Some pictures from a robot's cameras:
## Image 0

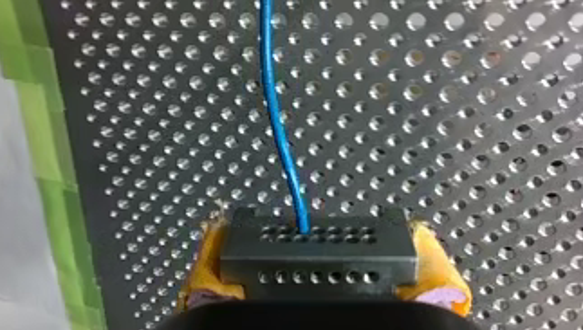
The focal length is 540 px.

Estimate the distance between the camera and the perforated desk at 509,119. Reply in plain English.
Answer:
Maybe 29.7 cm.
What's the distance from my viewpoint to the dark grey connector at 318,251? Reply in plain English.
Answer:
Depth: 11.3 cm.
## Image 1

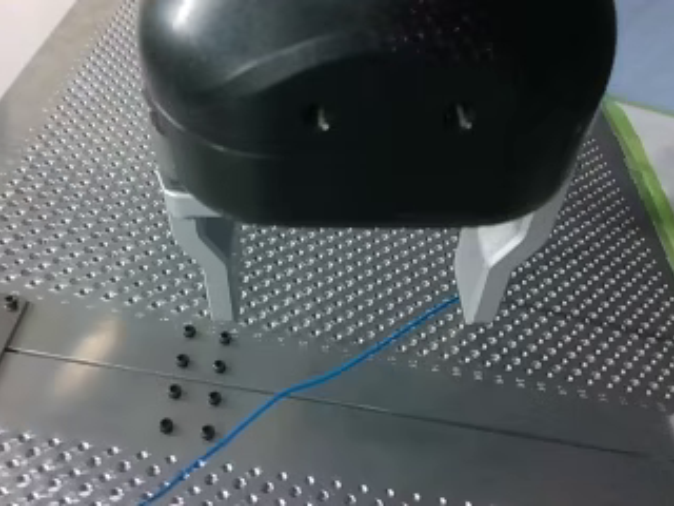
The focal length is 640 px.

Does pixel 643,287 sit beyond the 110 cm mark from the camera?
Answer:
No
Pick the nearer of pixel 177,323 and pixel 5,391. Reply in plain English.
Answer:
I'd say pixel 5,391.
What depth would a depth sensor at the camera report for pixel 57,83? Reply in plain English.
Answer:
About 73.8 cm from the camera.
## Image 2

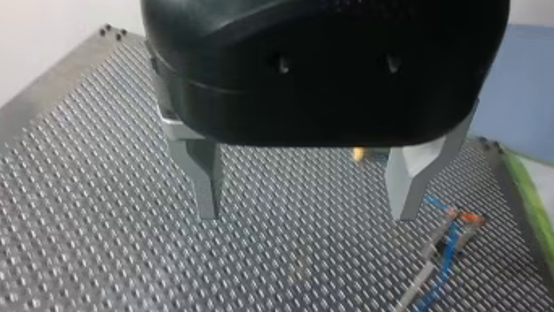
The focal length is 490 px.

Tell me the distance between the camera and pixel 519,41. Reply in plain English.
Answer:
It's about 129.3 cm away.
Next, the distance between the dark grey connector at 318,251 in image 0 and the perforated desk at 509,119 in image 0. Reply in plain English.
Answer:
About 22.1 cm apart.
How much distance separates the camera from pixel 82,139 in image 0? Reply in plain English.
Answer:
Close to 41.2 cm.
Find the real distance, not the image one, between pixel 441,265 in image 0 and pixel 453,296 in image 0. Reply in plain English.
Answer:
Straight line: 0.7 cm.
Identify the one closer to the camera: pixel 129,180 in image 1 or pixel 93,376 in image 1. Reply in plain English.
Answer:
Pixel 93,376 in image 1 is closest.
